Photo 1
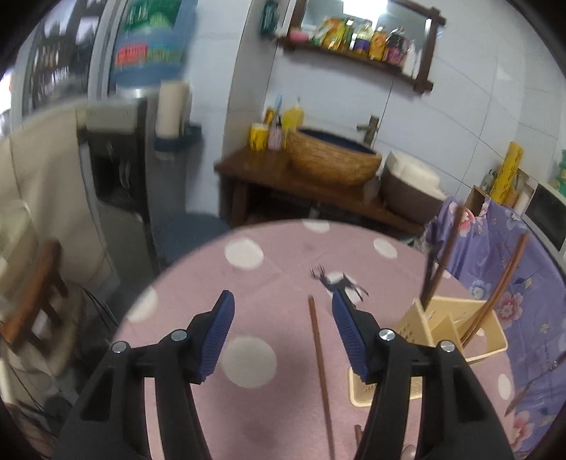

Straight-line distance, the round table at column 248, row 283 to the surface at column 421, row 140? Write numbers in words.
One hundred eleven centimetres.

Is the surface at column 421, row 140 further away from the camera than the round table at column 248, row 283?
Yes.

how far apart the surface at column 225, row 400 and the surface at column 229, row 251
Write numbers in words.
Twenty-five centimetres.

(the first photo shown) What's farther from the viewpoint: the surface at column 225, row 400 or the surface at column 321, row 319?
The surface at column 321, row 319.

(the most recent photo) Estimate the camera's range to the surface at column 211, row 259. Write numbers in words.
Thirty-five centimetres.

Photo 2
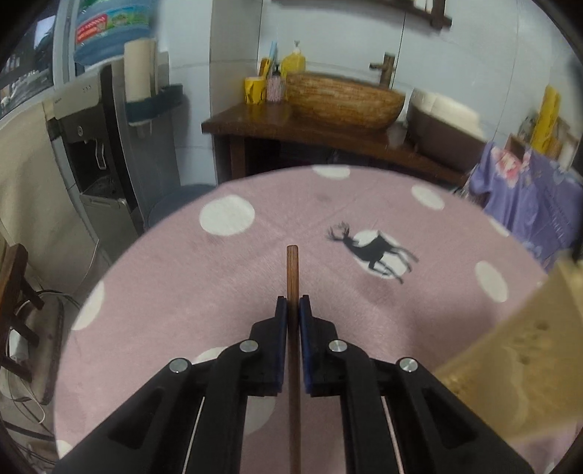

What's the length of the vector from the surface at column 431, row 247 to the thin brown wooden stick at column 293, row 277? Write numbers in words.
Twenty-two centimetres.

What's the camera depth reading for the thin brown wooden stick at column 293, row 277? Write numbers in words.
Fourteen centimetres.

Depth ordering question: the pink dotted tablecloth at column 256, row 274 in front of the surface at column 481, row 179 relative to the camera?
Yes.

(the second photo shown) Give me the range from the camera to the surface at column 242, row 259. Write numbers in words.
Twenty-two centimetres.

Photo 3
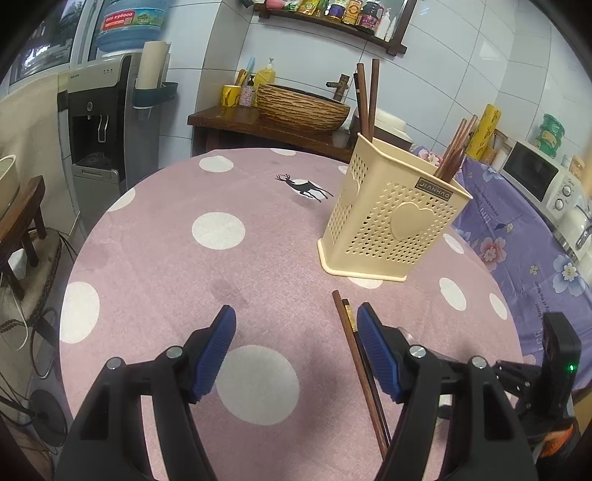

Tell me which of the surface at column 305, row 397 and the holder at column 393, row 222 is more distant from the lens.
The holder at column 393, row 222.

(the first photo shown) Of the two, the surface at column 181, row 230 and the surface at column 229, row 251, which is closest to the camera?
The surface at column 229, row 251.

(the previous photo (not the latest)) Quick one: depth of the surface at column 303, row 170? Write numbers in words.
Thirty-six centimetres.

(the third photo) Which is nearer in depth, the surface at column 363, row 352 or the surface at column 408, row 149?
The surface at column 363, row 352.

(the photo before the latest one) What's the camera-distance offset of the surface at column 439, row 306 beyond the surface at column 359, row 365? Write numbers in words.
Thirteen centimetres.

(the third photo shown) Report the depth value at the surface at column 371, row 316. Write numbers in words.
Ten centimetres.

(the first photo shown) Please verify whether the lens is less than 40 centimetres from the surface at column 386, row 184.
No.

